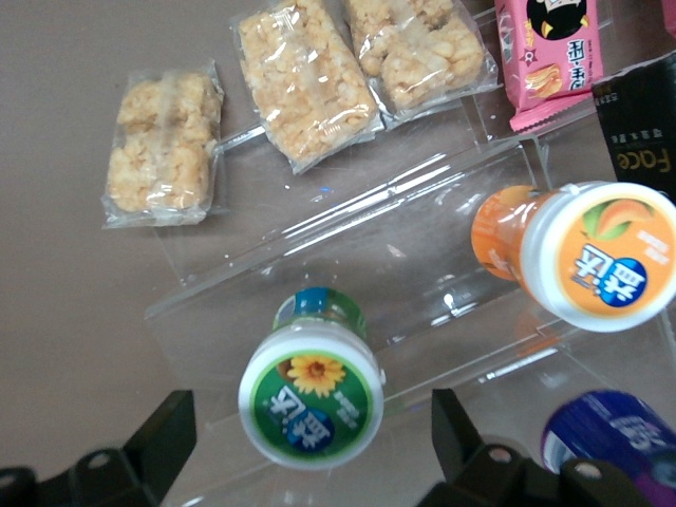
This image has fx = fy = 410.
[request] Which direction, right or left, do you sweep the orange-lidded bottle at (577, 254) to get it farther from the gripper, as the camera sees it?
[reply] right
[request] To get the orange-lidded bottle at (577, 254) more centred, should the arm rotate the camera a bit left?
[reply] no
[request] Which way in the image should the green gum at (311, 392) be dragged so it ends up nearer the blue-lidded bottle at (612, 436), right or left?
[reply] right
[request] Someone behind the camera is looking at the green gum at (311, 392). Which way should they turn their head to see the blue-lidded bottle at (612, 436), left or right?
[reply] right
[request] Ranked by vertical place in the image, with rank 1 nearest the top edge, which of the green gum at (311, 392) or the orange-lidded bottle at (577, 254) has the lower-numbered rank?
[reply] the orange-lidded bottle
